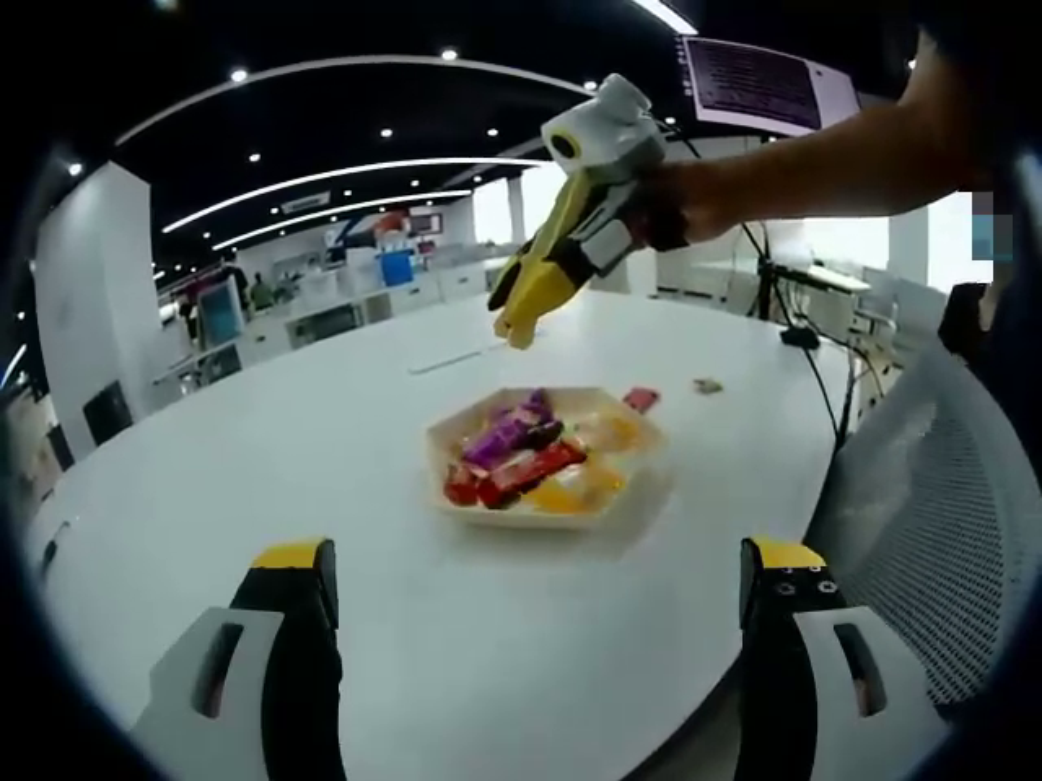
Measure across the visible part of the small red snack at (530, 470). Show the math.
True span ~ 9.5 cm
Endpoints: (480, 500), (573, 445)
Apparent span = sqrt((573 - 480)**2 + (500 - 445)**2) = 108 px
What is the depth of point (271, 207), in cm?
409.4
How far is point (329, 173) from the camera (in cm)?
364.7
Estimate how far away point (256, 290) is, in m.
4.509
